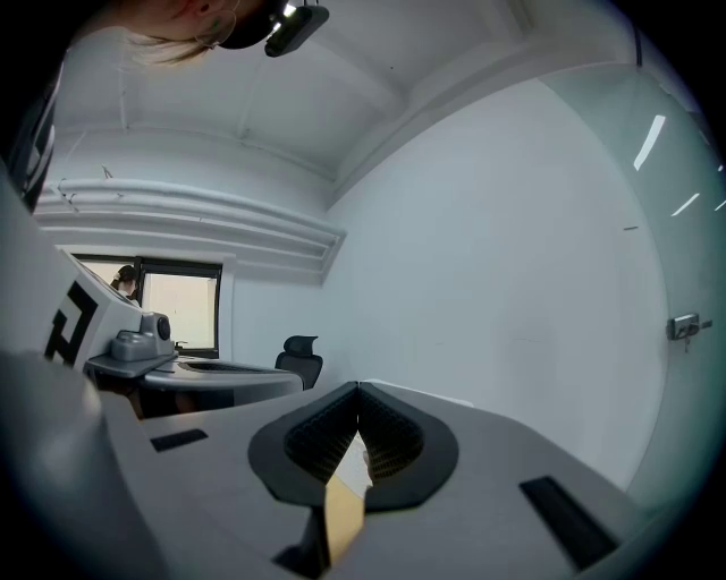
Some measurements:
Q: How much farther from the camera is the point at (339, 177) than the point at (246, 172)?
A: ~0.60 metres
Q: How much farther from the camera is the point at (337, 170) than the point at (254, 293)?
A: ~0.60 metres
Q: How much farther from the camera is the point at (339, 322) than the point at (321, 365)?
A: ~0.51 metres
